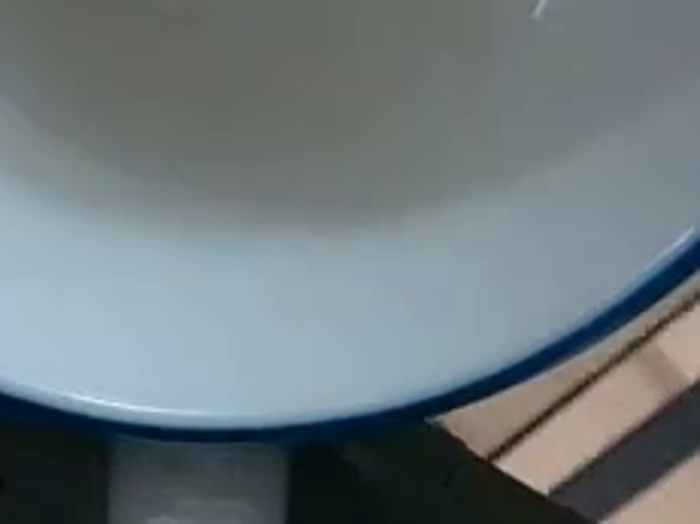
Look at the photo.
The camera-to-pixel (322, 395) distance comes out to 8 centimeters.
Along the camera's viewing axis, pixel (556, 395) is 38 centimeters out.
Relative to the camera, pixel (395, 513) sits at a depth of 7 centimeters.
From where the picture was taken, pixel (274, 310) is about 9 centimeters away.
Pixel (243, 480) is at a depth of 9 centimeters.
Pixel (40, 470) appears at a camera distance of 7 centimeters.
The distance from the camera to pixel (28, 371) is 7 centimeters.
